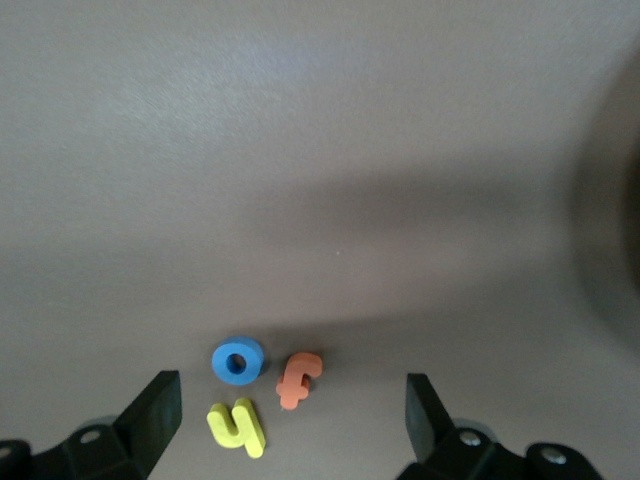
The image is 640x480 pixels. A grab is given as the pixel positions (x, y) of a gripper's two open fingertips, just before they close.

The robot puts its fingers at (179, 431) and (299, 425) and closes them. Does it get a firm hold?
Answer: Yes

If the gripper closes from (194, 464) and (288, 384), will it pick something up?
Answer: No

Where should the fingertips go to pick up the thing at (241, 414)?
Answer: [[198, 434], [278, 419]]

